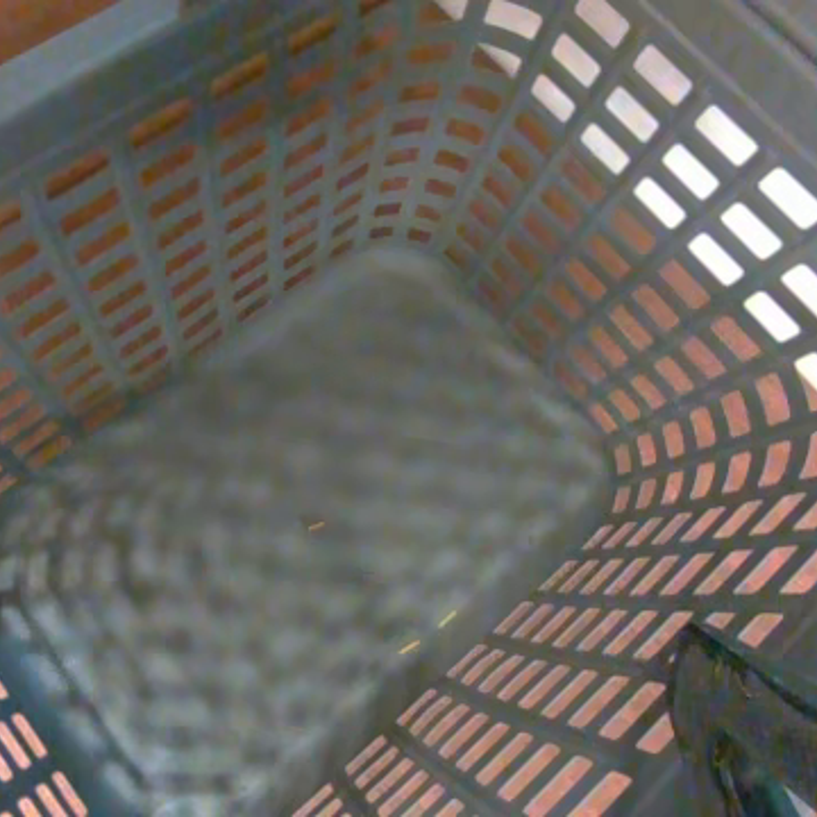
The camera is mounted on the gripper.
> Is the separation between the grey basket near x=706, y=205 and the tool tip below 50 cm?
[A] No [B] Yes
[B]
